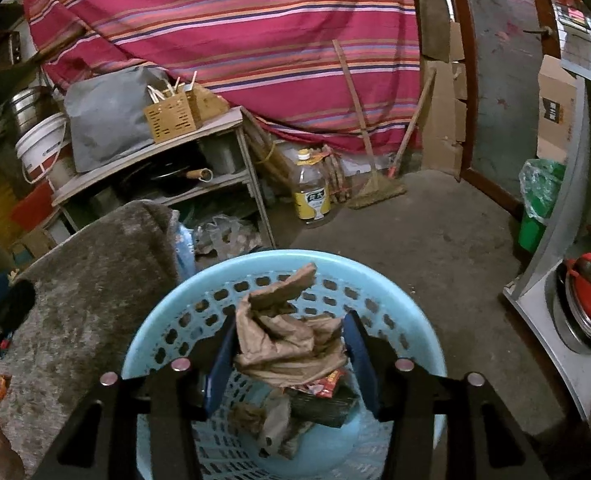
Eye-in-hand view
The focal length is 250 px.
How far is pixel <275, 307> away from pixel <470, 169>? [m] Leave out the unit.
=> 1.533
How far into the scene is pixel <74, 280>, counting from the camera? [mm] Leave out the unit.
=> 291
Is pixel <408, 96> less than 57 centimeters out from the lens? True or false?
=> False
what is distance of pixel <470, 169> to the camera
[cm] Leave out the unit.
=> 117.5
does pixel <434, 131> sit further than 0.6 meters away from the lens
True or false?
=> True
